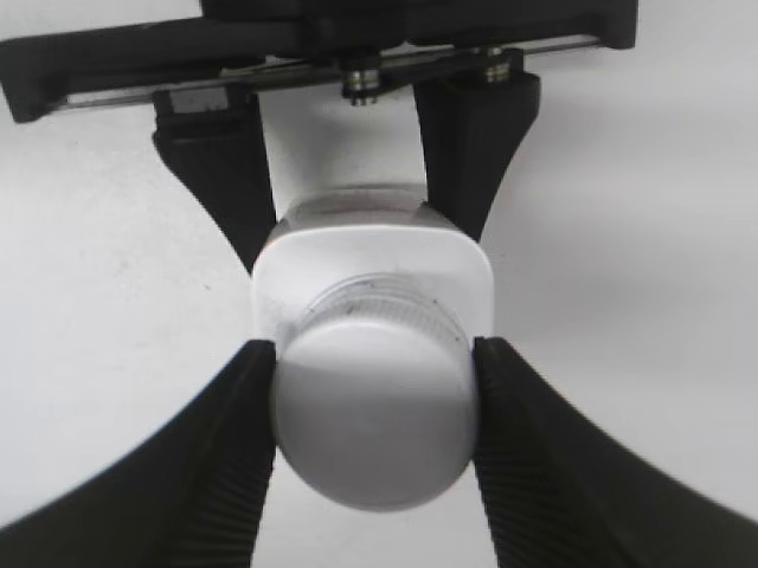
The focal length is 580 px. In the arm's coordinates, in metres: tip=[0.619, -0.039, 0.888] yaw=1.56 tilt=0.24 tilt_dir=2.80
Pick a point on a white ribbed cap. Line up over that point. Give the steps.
White ribbed cap: pixel (373, 408)
Going straight down, the gripper lands at: (376, 384)
Gap right in the picture ≈ -0.002 m
Gap up in the picture ≈ 0.006 m (as if seen from straight overhead; perspective puts the point's pixel below the landing spot)
Picture right, in the arm's axes = (cos(yaw), sin(yaw)) = (cos(1.56), sin(1.56)) = (0.011, 1.000)
Picture up, in the arm's axes = (-sin(yaw), cos(yaw)) = (-1.000, 0.011)
Move = gap right * picture right + gap up * picture up = -0.002 * (0.011, 1.000) + 0.006 * (-1.000, 0.011) = (-0.006, -0.002) m
Target = tip + move = (0.619, -0.039) + (-0.006, -0.002) = (0.613, -0.041) m
Distance to move = sqrt((-0.006)^2 + (-0.002)^2) = 0.006 m
Lined up before moving (within 0.02 m)? 0.006 < 0.02, so yes
